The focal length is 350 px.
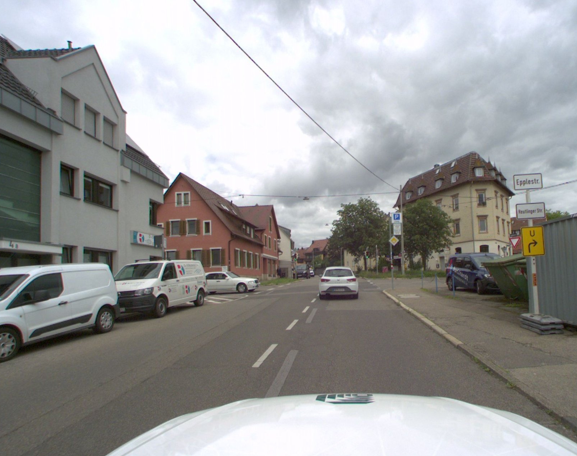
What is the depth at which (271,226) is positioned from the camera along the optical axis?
46.1m

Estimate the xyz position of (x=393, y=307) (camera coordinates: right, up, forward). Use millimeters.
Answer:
(3716, -2750, 11638)

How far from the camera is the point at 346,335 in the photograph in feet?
23.8

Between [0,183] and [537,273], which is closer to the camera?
[537,273]

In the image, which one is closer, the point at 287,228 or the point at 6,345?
the point at 6,345

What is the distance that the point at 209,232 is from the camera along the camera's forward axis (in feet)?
110

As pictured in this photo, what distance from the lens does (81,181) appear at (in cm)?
1542

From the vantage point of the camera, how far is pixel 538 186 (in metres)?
6.50

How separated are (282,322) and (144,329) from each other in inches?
139

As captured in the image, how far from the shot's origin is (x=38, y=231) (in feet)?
44.8

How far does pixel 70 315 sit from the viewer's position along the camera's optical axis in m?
8.53

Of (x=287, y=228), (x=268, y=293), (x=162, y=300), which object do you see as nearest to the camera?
(x=162, y=300)

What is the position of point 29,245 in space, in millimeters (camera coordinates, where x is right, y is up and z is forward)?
(-8000, -603, 12300)

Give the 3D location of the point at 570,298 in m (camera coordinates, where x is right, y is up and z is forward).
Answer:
(5.34, -1.29, 5.79)

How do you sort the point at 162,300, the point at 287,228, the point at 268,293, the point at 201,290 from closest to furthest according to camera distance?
the point at 162,300 → the point at 201,290 → the point at 268,293 → the point at 287,228

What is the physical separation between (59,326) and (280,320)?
4.87 m

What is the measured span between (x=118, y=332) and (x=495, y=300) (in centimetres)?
1119

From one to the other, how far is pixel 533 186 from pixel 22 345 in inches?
413

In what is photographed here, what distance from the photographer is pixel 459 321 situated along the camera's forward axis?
7781 mm

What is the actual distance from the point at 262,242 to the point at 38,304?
33.7 m

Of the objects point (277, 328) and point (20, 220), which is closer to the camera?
point (277, 328)

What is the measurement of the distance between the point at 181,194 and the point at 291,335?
28375 millimetres

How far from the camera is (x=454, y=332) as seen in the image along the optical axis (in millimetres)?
6606
